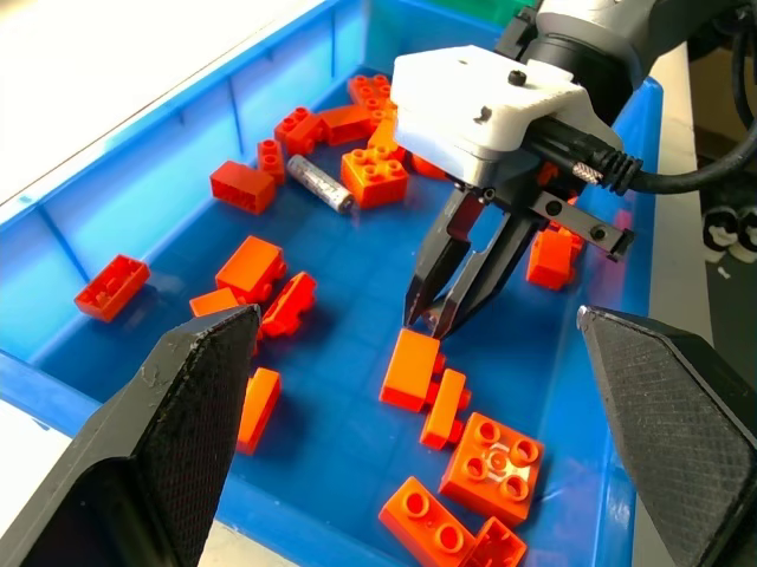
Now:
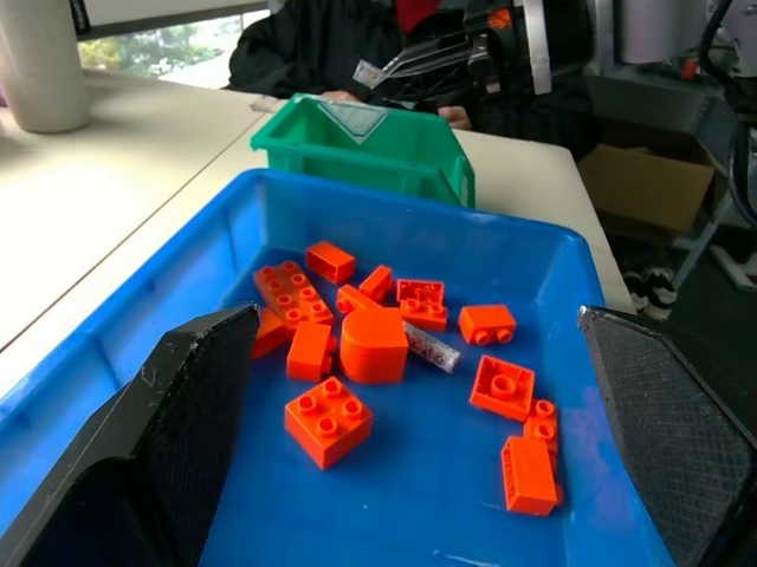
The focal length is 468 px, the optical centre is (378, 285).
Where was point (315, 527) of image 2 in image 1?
[372, 256]
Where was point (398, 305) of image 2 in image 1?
hidden
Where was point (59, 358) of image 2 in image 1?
[204, 83]
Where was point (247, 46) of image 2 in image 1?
out of view
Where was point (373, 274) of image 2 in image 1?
hidden
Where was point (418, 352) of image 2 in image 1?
hidden
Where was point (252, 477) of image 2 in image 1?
[330, 217]
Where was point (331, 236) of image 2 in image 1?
hidden
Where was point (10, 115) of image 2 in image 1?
out of view
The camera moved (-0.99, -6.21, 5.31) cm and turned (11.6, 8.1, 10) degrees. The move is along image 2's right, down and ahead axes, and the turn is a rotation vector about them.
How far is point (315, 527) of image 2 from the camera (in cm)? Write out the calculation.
In image 1: (372, 256)
Lens distortion: small
Corrected for the turn = (372, 256) rotated by (-11.6, -8.1, -10) degrees = (308, 359)
Disparity in y = 359 − 527 = -168 px
Pixels from centre = 359 − 285 = 74 px
Depth = (focal length × move down − pixels from centre × move ahead) ÷ disparity = (468 × (-6.21) − 74 × 5.31) ÷ (-168) = (-2906.28 − 392.94) ÷ (-168) = -3299.22 ÷ (-168) = 19.6 cm
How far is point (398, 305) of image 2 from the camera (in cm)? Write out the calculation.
In image 1: hidden, so can't triangulate
Depth by eye ≈ 30.3 cm
